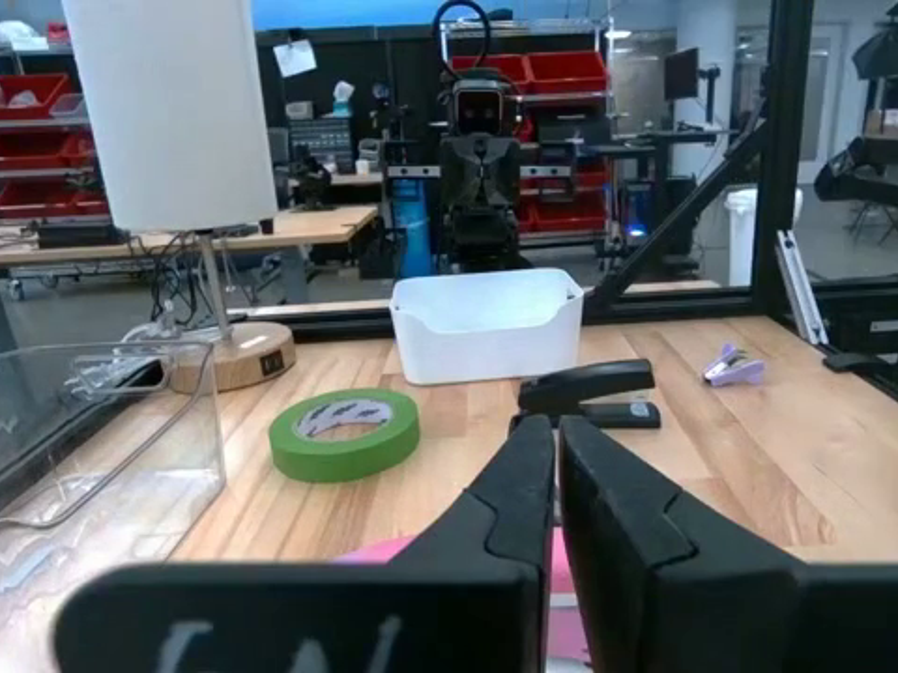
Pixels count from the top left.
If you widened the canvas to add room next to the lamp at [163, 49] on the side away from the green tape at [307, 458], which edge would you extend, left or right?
left
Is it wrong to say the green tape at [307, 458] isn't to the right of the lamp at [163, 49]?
yes
